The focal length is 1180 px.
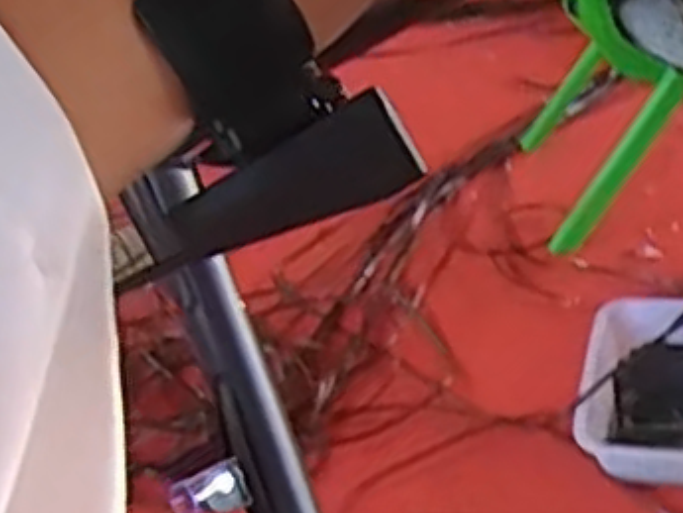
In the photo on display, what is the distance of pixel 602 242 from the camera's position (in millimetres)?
1650

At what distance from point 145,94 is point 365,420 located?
1.155 meters

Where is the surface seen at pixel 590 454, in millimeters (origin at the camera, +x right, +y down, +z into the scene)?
(272, 215, 1267)

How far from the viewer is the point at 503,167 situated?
5.975 ft

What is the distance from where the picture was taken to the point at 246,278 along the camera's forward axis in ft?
5.543

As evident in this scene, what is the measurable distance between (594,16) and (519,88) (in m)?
0.903

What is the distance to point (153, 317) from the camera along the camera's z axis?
64.11 inches

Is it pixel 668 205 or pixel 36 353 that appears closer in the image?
pixel 36 353

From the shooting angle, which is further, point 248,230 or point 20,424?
point 248,230

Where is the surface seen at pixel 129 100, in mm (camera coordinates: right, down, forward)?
(-52, -39, 304)

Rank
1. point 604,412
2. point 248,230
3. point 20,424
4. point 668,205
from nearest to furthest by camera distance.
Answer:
point 20,424, point 248,230, point 604,412, point 668,205

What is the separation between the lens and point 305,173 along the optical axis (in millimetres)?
335

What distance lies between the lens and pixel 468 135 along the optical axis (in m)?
2.369

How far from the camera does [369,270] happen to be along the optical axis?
169.6cm

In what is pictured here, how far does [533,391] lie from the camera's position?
1.441 m

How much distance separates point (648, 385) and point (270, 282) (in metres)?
0.576

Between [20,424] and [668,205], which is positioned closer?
[20,424]

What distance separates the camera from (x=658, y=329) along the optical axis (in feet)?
4.559

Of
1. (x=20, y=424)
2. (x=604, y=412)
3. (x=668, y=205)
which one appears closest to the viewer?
(x=20, y=424)

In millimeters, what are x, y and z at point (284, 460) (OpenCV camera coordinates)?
(-23, 87, 517)

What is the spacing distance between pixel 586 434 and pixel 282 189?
99.8 centimetres

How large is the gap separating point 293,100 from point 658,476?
40.10 inches

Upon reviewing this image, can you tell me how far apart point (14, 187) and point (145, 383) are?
136.6cm
